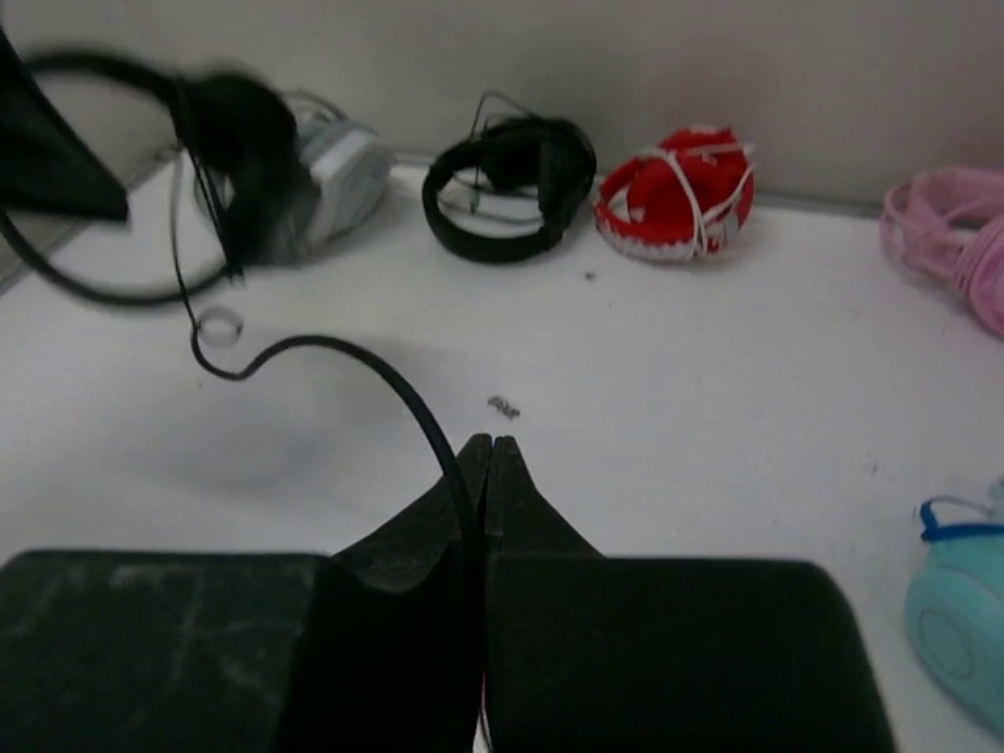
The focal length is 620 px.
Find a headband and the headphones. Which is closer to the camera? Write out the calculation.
Headband: pixel (684, 189), depth ≈ 53.2 cm
Headphones: pixel (521, 152), depth ≈ 62.7 cm
Comparison: 53.2 < 62.7
Closer: headband
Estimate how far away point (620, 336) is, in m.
0.515
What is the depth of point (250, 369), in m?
0.521
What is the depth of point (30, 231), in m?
0.705
